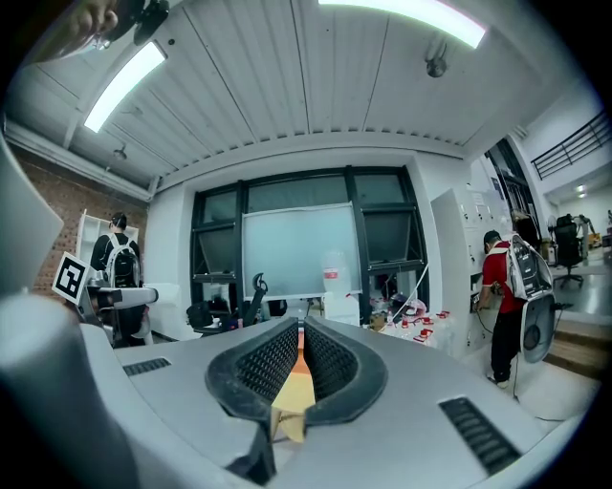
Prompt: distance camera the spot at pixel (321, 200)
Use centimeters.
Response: 208.6 centimeters

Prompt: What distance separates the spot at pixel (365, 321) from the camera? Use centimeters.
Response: 164.1 centimeters

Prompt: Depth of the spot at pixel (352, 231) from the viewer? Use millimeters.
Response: 1899 millimeters

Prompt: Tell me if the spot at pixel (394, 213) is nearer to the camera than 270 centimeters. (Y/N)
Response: Y

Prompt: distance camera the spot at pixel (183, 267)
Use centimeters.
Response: 183.9 centimeters

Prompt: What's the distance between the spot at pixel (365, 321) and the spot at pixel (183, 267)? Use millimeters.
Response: 2727 millimeters

